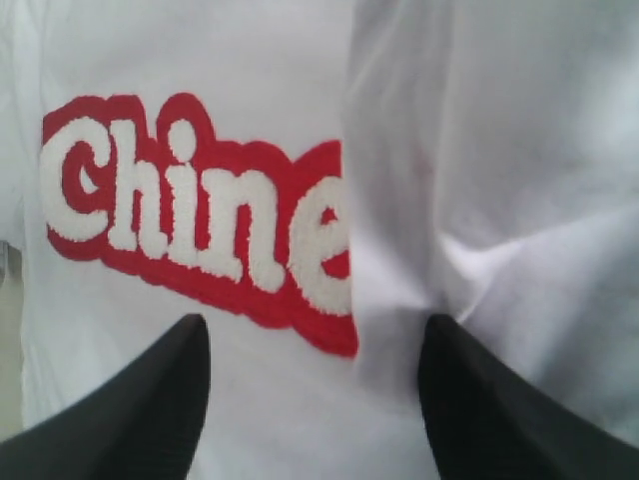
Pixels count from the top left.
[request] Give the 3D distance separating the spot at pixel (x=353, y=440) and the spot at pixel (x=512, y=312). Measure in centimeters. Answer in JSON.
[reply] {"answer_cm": 6.8}
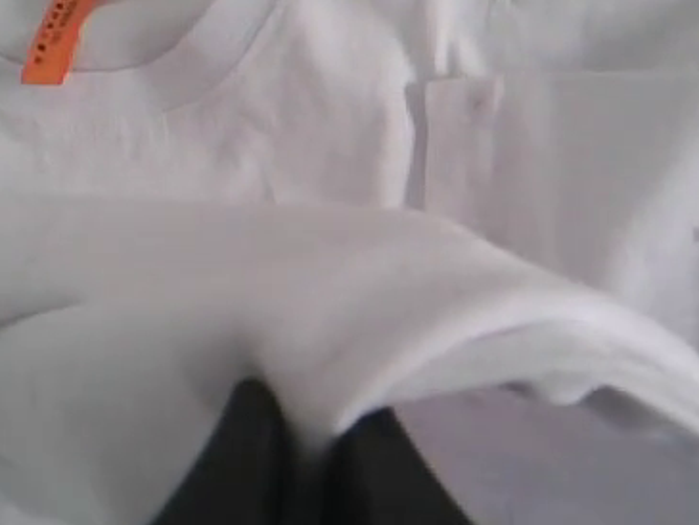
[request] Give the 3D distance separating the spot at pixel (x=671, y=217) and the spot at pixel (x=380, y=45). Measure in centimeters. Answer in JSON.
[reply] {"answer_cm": 9.6}
